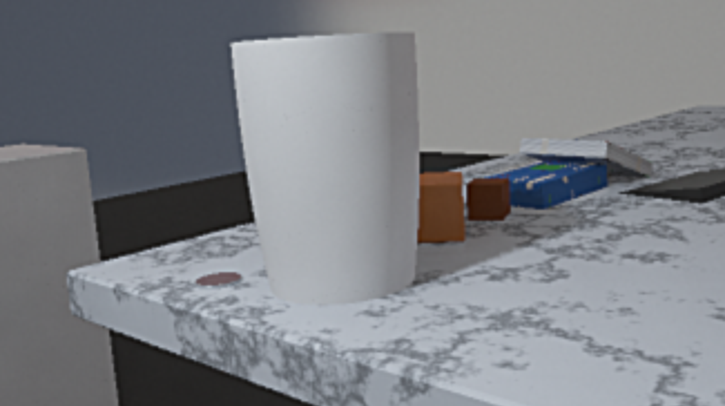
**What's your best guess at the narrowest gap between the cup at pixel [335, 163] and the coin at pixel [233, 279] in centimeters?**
Approx. 2.0cm

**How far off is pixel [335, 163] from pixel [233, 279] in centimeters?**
Approx. 11.1cm

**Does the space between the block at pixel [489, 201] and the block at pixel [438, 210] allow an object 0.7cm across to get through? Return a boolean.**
True

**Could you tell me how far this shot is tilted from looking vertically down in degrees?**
Approx. 79 degrees

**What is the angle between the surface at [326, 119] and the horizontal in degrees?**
Approx. 88 degrees

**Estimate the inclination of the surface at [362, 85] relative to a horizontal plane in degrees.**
Approx. 89 degrees

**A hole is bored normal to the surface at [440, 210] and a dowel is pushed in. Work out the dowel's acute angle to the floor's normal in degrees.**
Approx. 90 degrees

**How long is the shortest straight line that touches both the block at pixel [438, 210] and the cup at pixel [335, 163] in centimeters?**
Approx. 3.7cm

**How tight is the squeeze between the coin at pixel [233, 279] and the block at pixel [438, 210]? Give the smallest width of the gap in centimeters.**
Approx. 11.2cm

